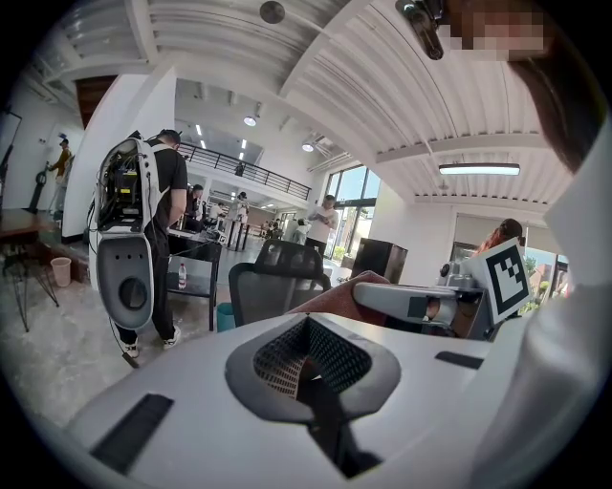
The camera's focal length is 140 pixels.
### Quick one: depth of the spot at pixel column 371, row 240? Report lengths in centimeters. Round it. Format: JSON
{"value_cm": 147}

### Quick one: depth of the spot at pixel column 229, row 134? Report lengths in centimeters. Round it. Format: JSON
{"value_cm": 508}

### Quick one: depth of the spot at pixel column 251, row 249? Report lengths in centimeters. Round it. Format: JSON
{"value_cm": 431}

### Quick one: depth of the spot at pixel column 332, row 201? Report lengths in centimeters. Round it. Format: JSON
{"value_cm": 239}

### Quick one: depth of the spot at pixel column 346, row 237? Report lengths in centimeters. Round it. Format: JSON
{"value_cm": 571}

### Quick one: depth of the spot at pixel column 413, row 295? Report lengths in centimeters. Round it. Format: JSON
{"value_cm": 11}

